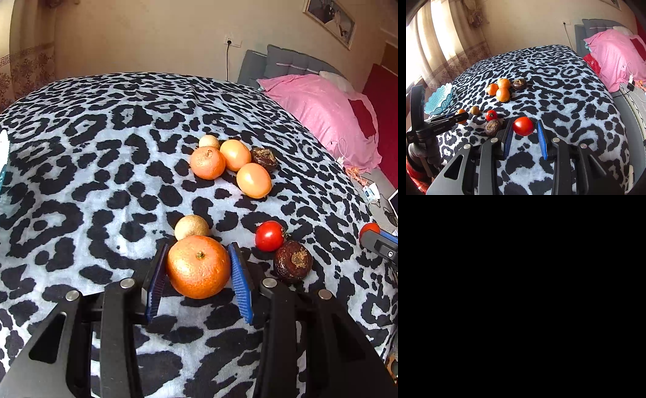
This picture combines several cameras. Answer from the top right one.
Between the bigger red tomato @ (523, 126) and pixel (499, 121), what's closest to the camera?
A) the bigger red tomato @ (523, 126)
B) pixel (499, 121)
Answer:
A)
Which is the more distant of pixel (589, 132) and pixel (564, 28)?
A) pixel (564, 28)
B) pixel (589, 132)
Answer:
A)
How far does pixel (526, 167) lie from the point of view of this shot?
A) 12.3 cm
B) 25.8 cm
C) 5.8 cm
D) 2.8 cm
Answer:
A)
the depth at pixel (457, 141)?
A) 18.2 cm
B) 9.2 cm
Answer:
A)
what depth is pixel (472, 35) at
A) 152.0 cm
B) 105.3 cm
C) 219.4 cm
D) 73.0 cm
Answer:
B)
